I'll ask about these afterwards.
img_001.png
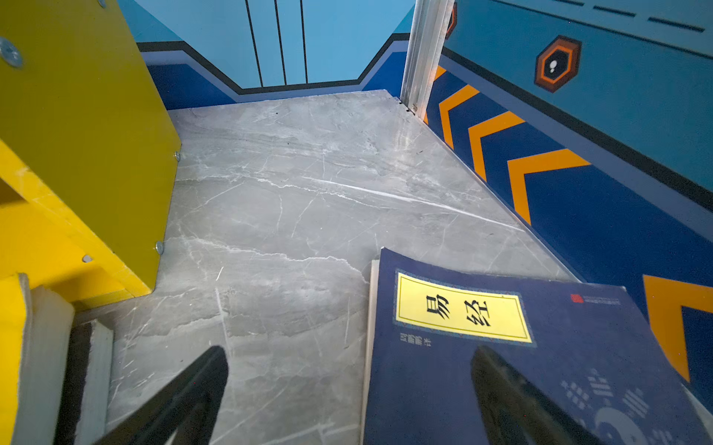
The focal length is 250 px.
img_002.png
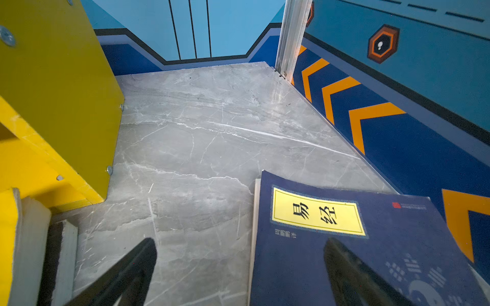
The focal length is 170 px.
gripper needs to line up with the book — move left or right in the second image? Right
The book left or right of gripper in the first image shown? Right
